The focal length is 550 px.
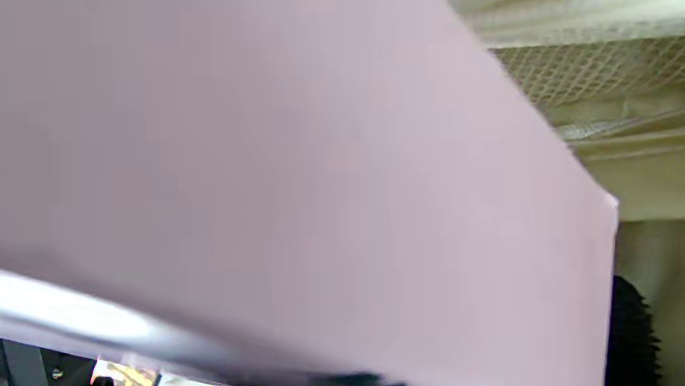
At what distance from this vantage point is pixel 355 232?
0.204ft

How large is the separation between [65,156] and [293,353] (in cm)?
2.9

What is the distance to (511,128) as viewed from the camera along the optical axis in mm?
84

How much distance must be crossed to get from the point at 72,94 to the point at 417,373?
48mm

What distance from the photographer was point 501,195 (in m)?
0.081

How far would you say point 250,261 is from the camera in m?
0.053

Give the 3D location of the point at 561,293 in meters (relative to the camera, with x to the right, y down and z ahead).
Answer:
(0.034, 0.016, 0.089)

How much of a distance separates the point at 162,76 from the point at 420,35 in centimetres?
3.5

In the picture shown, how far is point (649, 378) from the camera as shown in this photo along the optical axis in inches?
4.15

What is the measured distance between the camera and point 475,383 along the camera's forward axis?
72 millimetres

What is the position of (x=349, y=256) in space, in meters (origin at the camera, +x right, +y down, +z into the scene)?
(0.001, 0.007, 0.061)

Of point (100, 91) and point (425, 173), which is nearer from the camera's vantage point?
point (100, 91)

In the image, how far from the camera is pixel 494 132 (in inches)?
3.19

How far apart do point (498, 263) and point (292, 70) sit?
4.0cm

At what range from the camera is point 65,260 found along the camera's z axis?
0.142 feet

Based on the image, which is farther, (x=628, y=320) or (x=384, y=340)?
(x=628, y=320)

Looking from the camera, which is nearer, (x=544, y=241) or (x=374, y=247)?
(x=374, y=247)

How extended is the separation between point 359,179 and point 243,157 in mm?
15

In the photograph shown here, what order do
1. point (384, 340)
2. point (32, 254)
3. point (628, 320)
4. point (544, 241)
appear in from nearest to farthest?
point (32, 254) → point (384, 340) → point (544, 241) → point (628, 320)

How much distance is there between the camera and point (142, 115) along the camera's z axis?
0.160ft

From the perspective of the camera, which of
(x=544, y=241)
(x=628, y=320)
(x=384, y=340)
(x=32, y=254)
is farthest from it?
(x=628, y=320)

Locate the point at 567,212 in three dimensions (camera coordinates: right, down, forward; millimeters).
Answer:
(36, 3, 92)

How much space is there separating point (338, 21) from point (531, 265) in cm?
4.6
